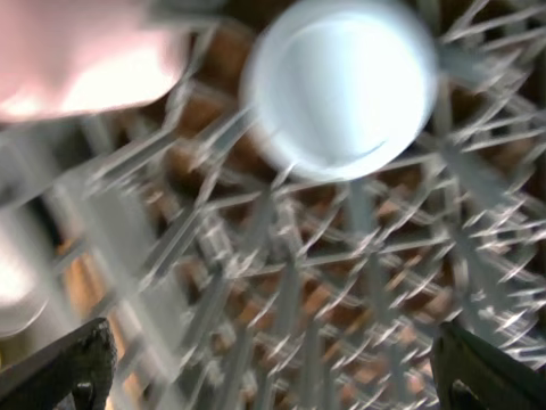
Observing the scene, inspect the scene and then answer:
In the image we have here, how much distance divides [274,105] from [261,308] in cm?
18.9

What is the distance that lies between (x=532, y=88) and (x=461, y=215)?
0.077 meters

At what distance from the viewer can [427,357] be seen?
0.275 meters

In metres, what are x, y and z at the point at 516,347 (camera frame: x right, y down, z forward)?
(0.167, 0.098, 0.254)

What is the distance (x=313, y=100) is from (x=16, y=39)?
103mm

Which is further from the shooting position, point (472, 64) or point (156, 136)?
point (156, 136)

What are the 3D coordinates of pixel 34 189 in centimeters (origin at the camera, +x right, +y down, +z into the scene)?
(-12.0, -0.8, 18.2)

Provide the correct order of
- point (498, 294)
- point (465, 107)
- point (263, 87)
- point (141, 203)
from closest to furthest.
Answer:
1. point (263, 87)
2. point (498, 294)
3. point (465, 107)
4. point (141, 203)

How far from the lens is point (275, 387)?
306 mm

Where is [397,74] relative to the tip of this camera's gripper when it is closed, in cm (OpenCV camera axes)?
(3.8, -7.3, 1.3)

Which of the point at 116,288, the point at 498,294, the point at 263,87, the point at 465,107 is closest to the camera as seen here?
the point at 263,87

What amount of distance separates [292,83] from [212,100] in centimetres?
12.0

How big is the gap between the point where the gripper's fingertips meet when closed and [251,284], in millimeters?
177

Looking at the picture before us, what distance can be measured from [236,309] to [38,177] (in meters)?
0.166

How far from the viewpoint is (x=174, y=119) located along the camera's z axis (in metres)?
0.228

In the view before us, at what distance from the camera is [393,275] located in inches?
9.75

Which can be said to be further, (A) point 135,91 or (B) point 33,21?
(A) point 135,91

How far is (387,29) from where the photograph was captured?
104 millimetres

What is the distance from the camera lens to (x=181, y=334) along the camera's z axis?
0.277 m

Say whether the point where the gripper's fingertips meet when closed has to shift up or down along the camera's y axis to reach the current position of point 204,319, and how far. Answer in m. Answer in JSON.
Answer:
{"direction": "down", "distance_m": 0.033}

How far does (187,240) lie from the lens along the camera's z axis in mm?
251

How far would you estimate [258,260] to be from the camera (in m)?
0.260

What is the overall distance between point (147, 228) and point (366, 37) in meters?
0.205

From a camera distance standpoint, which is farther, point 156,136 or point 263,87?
point 156,136

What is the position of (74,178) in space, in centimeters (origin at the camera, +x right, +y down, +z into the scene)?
(-11.3, -1.5, 20.8)

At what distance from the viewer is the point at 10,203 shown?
170 millimetres

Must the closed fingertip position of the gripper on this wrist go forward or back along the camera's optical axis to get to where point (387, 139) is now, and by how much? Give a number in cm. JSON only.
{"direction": "forward", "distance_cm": 2.2}
